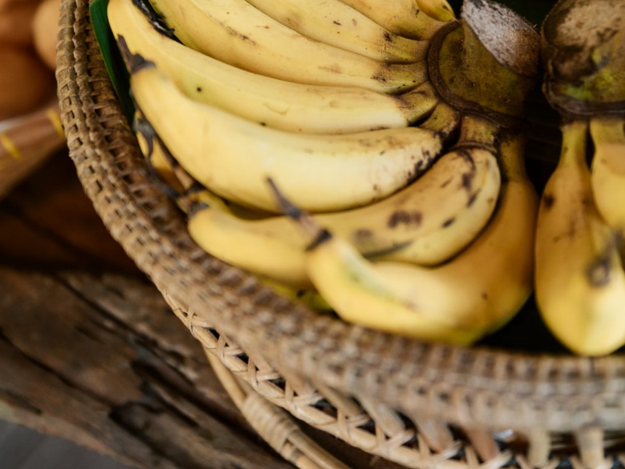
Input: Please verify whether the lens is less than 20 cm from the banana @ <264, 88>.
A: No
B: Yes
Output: A
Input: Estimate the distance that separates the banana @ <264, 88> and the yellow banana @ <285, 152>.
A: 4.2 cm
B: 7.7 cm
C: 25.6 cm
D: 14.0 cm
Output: A
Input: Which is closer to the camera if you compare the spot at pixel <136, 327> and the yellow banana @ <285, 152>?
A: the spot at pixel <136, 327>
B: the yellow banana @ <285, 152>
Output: B
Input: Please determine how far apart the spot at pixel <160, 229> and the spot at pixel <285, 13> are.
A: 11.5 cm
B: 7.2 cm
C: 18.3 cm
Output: A
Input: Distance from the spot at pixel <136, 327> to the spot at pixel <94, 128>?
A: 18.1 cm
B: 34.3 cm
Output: A
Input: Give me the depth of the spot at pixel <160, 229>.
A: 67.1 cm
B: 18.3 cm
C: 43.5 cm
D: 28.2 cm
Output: C
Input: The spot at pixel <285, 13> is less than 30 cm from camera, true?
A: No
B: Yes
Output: A
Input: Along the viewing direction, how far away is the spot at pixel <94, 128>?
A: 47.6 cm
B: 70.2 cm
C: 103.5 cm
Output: A
